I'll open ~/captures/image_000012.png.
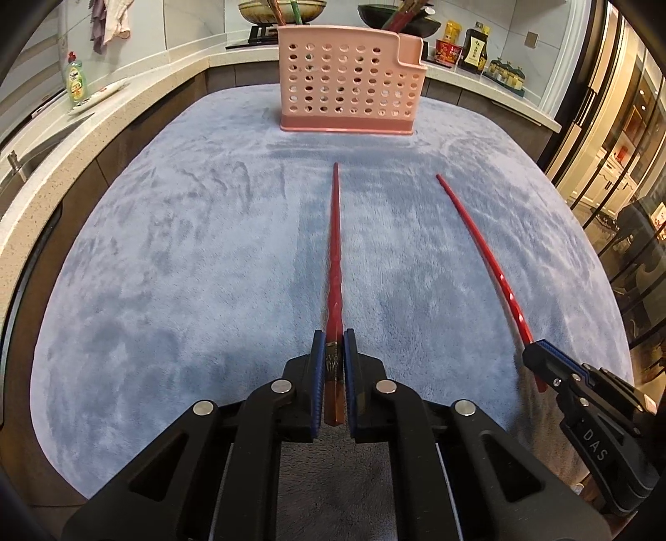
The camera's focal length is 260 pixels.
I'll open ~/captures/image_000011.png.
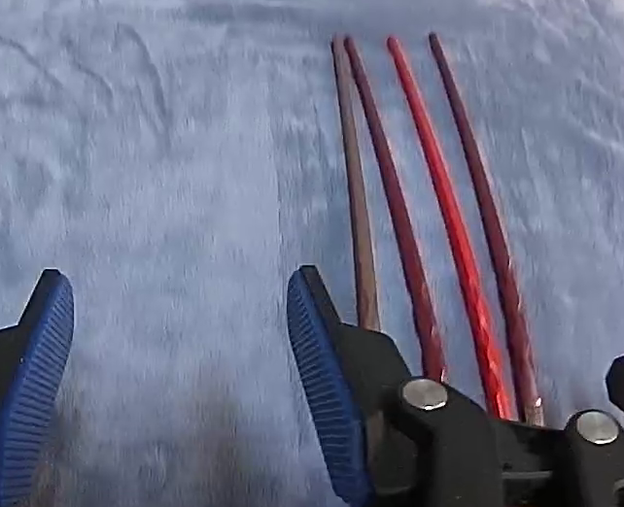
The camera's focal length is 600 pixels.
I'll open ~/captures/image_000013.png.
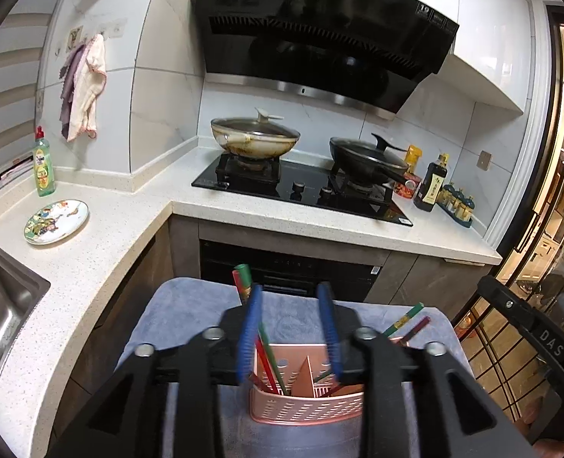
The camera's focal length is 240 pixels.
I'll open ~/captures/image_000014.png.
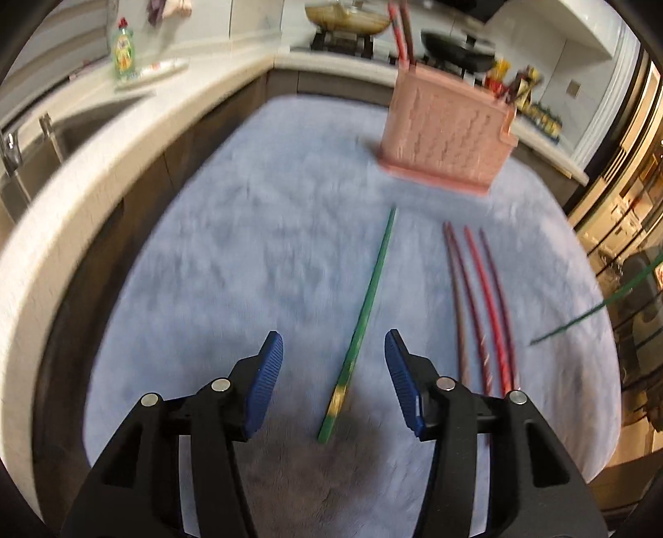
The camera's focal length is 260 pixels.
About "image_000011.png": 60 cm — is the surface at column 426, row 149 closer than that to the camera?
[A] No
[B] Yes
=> [B]
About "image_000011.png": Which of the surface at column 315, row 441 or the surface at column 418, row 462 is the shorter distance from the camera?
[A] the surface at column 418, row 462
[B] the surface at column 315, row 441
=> [A]
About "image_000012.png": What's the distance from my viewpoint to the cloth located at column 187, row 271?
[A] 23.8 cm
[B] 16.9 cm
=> [B]
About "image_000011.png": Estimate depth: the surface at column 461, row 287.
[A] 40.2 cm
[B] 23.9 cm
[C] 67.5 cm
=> [B]
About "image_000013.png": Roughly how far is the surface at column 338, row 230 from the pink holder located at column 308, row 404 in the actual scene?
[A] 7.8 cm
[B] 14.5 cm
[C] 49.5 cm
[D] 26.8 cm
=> [C]
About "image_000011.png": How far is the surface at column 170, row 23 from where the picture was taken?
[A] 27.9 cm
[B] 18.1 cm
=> [A]
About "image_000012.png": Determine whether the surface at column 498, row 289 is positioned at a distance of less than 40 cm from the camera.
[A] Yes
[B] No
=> [A]
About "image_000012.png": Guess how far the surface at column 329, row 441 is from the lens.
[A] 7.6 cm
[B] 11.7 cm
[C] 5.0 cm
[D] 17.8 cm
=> [B]
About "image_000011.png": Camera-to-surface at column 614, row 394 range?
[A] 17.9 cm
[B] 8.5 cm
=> [A]
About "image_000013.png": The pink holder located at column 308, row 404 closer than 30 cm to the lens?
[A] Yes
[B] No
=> [A]
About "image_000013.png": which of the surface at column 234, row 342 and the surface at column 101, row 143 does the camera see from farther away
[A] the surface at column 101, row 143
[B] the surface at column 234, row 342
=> [A]
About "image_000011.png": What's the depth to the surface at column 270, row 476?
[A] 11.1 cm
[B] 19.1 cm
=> [B]
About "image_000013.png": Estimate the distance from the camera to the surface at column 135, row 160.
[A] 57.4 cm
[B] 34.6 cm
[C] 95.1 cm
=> [A]
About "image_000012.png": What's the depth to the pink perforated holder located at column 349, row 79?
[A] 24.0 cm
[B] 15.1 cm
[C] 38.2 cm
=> [A]
